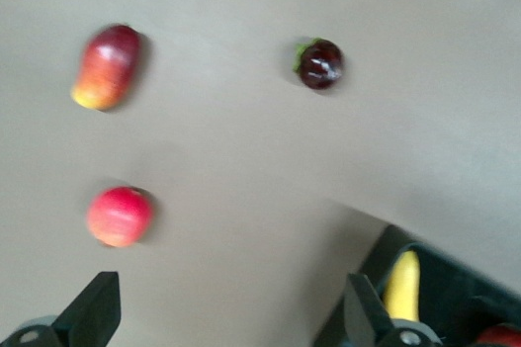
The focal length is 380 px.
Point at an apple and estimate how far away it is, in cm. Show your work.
Location: (120, 213)
Opposite edges: (101, 240), (136, 190)
Span in the image = √((136 − 101)² + (240 − 190)²) = 61 px
Actual span ≈ 7.7 cm
Distance = focal length × actual span ÷ span in the image = 380 × 7.7 ÷ 61 = 48.0 cm
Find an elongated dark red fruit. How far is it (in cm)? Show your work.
Location: (111, 54)
Opposite edges: (95, 108), (120, 25)
Span in the image = √((120 − 95)² + (108 − 25)²) = 87 px
Actual span ≈ 11.2 cm
Distance = focal length × actual span ÷ span in the image = 380 × 11.2 ÷ 87 = 48.9 cm
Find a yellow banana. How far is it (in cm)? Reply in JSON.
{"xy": [401, 293], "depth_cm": 48.0}
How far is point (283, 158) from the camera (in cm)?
52.7
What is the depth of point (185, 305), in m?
0.563
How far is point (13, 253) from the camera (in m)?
0.578
